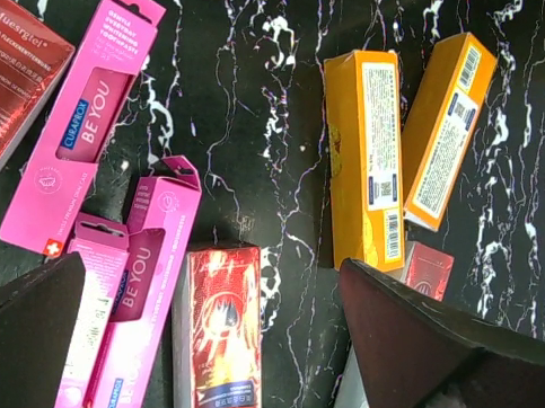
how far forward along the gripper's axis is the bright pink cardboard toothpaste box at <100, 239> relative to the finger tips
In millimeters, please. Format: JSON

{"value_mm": 84}

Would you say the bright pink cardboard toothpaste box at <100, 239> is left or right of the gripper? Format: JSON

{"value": "left"}

